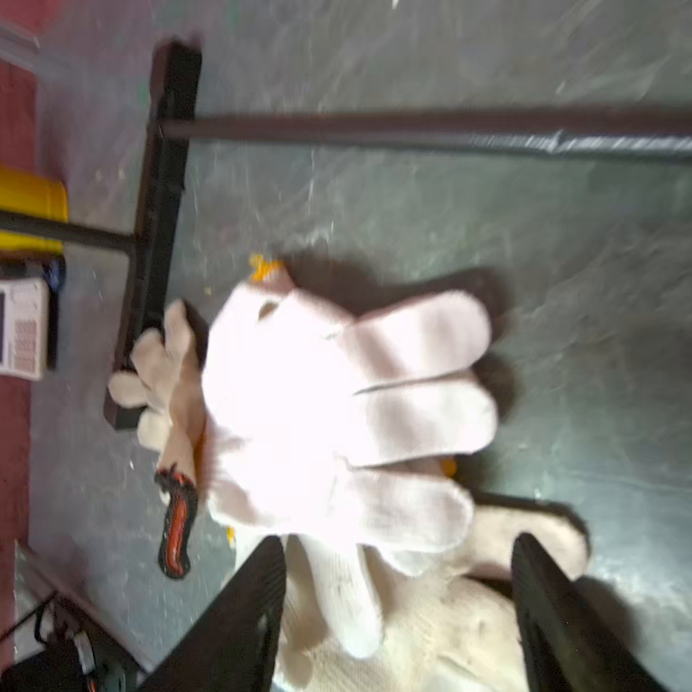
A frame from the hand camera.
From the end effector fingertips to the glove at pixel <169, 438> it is 17 cm.
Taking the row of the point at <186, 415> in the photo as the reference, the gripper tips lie below it.
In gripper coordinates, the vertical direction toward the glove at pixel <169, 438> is down.
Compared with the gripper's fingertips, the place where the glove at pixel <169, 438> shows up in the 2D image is higher.
